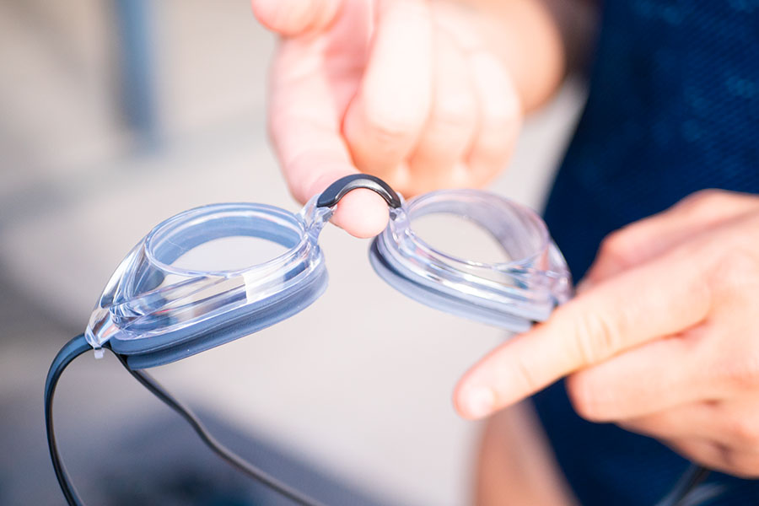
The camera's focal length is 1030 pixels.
The z-distance from the camera to the gray silicone eye seal at (476, 279) is 30 centimetres.
In camera coordinates, the spot at (670, 0) has a depth of 37 centimetres.
Relative to the camera, the spot at (146, 290) sits at a depth of 27 centimetres.
The spot at (524, 270) has a depth from the camera of 31 centimetres.
